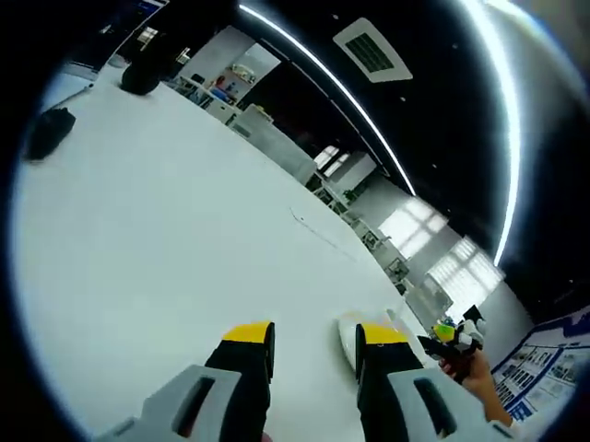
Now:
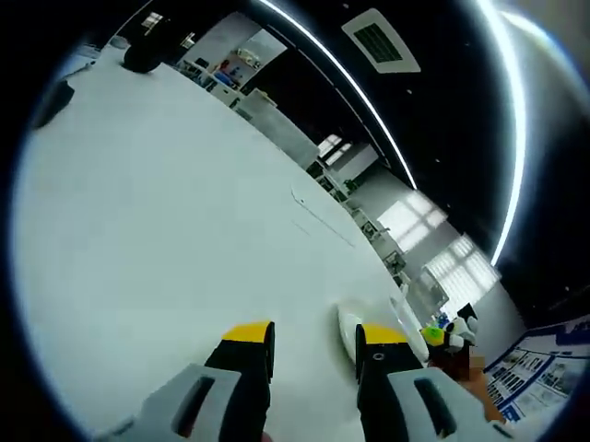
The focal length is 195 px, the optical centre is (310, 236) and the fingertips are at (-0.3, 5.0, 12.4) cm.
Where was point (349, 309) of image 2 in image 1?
[349, 320]
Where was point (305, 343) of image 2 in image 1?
[307, 354]
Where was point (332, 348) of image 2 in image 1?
[333, 358]
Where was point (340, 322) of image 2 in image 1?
[341, 334]
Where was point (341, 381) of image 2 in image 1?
[342, 387]
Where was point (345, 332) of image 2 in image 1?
[346, 343]
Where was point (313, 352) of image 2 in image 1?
[314, 360]
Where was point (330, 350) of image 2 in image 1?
[331, 359]
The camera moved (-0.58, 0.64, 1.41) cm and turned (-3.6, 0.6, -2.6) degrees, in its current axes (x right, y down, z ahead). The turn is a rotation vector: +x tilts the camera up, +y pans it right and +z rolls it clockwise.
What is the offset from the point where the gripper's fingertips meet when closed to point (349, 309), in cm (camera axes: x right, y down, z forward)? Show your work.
In image 1: (349, 320)
Lens distortion: small
Corrected for the turn = (349, 320) rotated by (3.6, -0.6, 2.6) degrees = (342, 307)
Shift in x = 342 − 349 = -7 px, too small to triangulate
Depth by eye ≈ 25.9 cm
Right of the camera ≈ 5.6 cm
Down from the camera ≈ 10.4 cm
From the fingertips = (right, down, depth) − fingertips = (5.6, 10.4, 25.9) − (-0.3, 5.0, 12.4) = (5.9, 5.4, 13.5) cm
Between the fingers? no
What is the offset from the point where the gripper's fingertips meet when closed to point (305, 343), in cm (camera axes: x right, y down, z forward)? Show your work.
In image 1: (307, 354)
Lens distortion: too large to triangulate
Depth by eye ≈ 16.3 cm
Right of the camera ≈ -0.5 cm
Down from the camera ≈ 10.1 cm
From the fingertips = (right, down, depth) − fingertips = (-0.5, 10.1, 16.3) − (-0.3, 5.0, 12.4) = (-0.2, 5.1, 3.9) cm
Between the fingers? no
